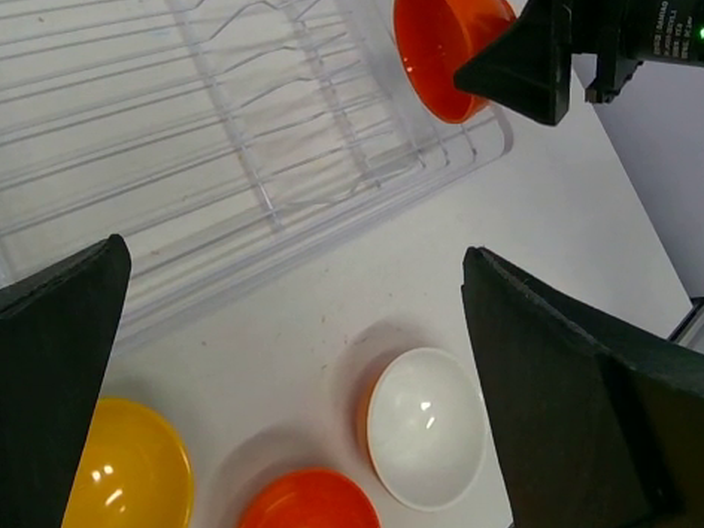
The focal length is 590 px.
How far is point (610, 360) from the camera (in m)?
0.077
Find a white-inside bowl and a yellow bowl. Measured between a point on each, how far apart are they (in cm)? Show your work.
White-inside bowl: at (427, 422), depth ~ 49.5 cm
Yellow bowl: at (132, 492), depth ~ 35.4 cm
Gap across the image ~ 20.8 cm
Depth gap = 49.5 - 35.4 = 14.1 cm
Total distance = sqrt(gap across the image**2 + depth gap**2) = sqrt(20.8**2 + 14.1**2) = 25.1 cm
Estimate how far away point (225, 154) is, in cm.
48.0
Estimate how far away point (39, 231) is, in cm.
39.5
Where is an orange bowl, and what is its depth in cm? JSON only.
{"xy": [430, 11], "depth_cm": 42.7}
